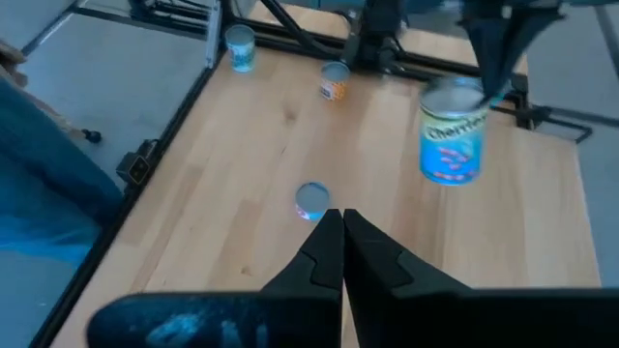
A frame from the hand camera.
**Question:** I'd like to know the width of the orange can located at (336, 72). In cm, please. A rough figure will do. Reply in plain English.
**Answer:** 5 cm or so.

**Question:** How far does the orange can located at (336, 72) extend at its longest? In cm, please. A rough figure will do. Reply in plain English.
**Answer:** Looks like 8 cm.

